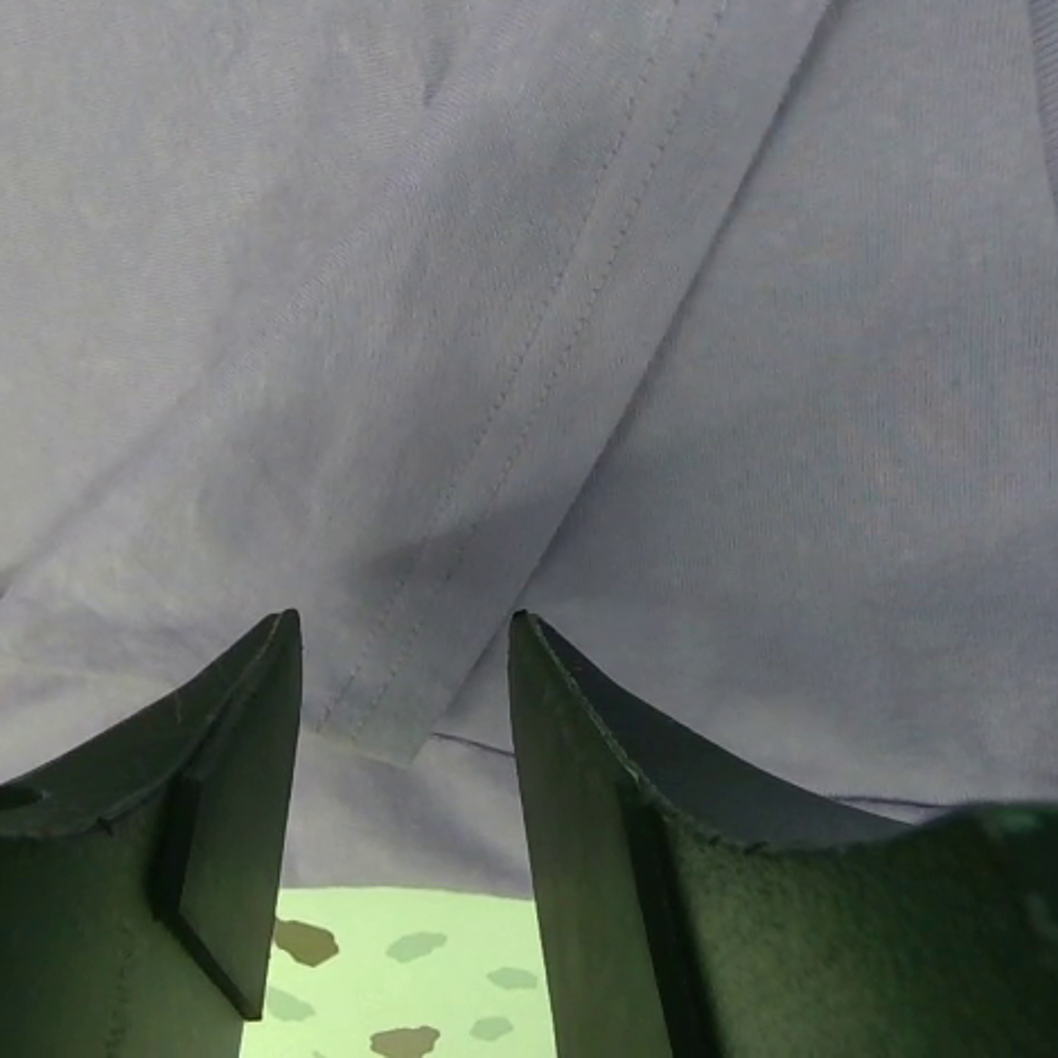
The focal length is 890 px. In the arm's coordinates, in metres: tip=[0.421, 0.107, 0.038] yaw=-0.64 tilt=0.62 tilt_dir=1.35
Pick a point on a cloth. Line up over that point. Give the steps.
Cloth: at (125, 319)
Where the gripper would land: (440, 582)
Offset right in the image ≈ -0.062 m
Offset up in the image ≈ 0.050 m
Image right, in the arm's axes = (cos(yaw), sin(yaw)) = (cos(-0.64), sin(-0.64)) = (0.802, -0.597)
Image up, in the arm's axes = (-sin(yaw), cos(yaw)) = (0.597, 0.802)
Move = offset right × image right + offset up × image up = -0.062 × (0.802, -0.597) + 0.050 × (0.597, 0.802) = (-0.020, 0.077) m
Goal = tip + move = (0.421, 0.107) + (-0.020, 0.077) = (0.401, 0.184) m
Distance to move = √((-0.020)² + 0.077²) = 0.080 m
Lined up before the move (within 0.02 m)? 0.080 ≥ 0.02, so no
